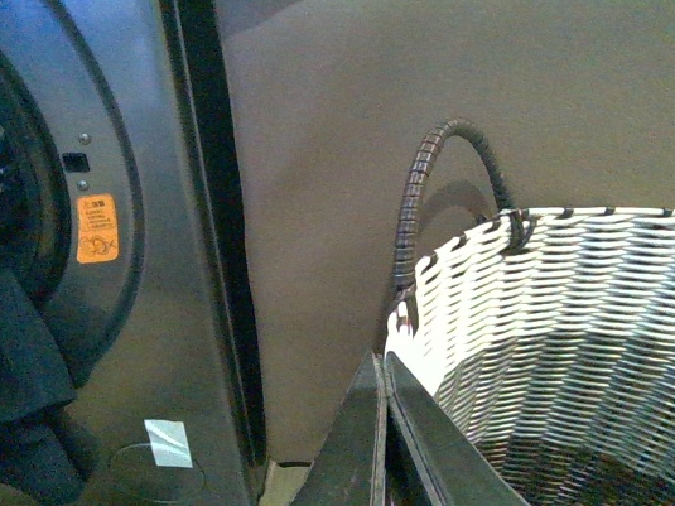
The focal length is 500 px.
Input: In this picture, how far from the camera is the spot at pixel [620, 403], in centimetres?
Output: about 47.2 centimetres
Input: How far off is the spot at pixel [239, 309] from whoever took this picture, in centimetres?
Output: about 47.8 centimetres
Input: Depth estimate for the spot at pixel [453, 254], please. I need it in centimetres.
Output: about 33.2 centimetres
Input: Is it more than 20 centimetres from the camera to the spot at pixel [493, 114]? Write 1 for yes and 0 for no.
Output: 1
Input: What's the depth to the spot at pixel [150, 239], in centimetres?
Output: about 40.5 centimetres
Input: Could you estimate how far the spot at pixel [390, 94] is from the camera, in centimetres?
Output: about 36.1 centimetres
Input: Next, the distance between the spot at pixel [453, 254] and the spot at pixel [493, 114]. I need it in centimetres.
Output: about 11.3 centimetres
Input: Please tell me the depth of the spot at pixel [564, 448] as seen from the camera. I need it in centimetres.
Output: about 51.3 centimetres
